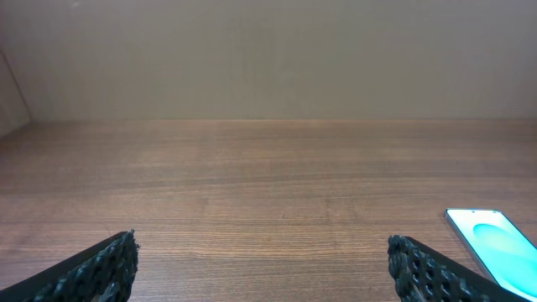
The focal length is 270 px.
How far in the gripper's pointing direction does the phone lie beyond the fingertips? [meters] No need to be exact. Tell me briefly. Looks like 0.15m.
What vertical offset, in the gripper frame, lies between the phone and the gripper's approach axis? [meters] No need to be exact. Tell me briefly. Estimate: 0.16m down.
In this wrist-cam shot, is the phone on the left or the right side of the fingers? Tell me briefly. Looks like right.
